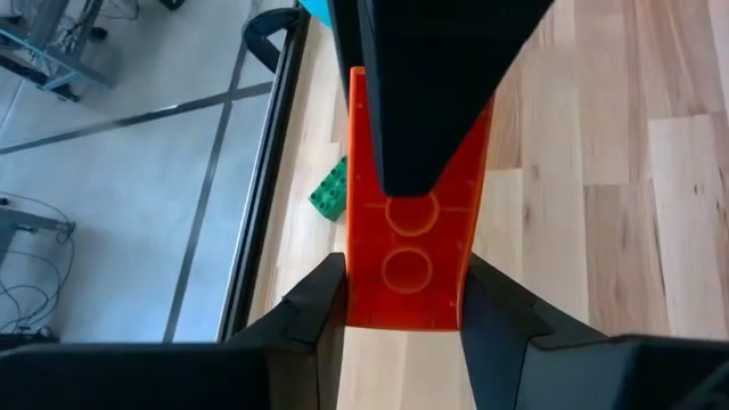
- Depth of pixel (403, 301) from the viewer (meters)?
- Depth: 0.09 metres.
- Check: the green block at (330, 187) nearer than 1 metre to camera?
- Yes.
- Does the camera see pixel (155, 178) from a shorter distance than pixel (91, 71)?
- Yes.
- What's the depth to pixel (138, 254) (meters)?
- Depth: 2.17 metres.
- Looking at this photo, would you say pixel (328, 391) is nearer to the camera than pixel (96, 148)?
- Yes.
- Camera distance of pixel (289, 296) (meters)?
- 0.08 metres from the camera.
